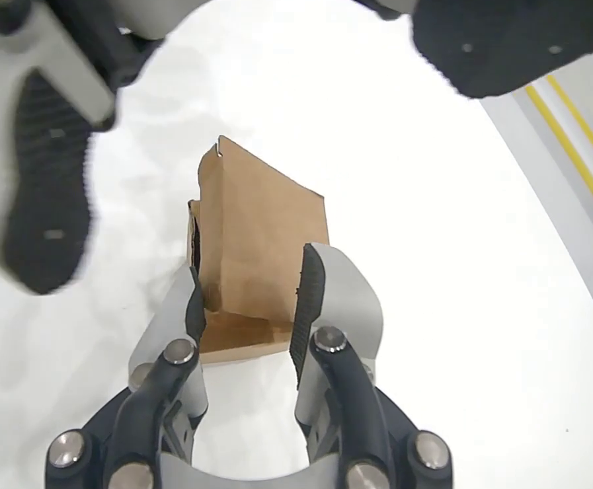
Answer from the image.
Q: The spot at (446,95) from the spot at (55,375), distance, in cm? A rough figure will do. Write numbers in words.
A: fifty-two centimetres
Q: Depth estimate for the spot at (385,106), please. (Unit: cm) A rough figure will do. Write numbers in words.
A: thirty-nine centimetres
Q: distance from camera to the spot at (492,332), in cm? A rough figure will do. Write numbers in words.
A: thirty-one centimetres
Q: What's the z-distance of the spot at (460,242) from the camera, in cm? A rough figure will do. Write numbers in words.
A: thirty-five centimetres
